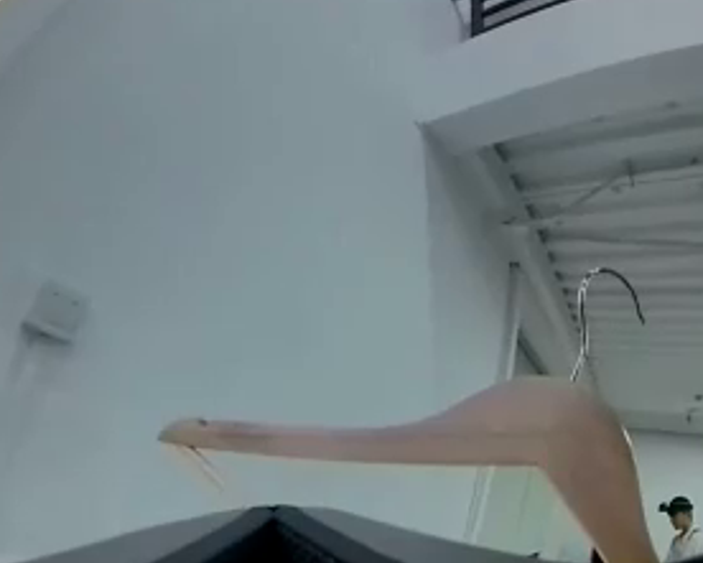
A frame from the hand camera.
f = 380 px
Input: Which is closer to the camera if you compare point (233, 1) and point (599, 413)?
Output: Point (599, 413) is nearer.
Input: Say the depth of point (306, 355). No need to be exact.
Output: It's about 926 mm away.
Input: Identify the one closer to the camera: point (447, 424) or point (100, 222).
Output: Point (447, 424) is nearer.
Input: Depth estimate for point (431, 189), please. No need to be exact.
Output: That's 1547 mm.
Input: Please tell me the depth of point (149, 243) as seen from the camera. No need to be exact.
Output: Estimated at 651 mm.
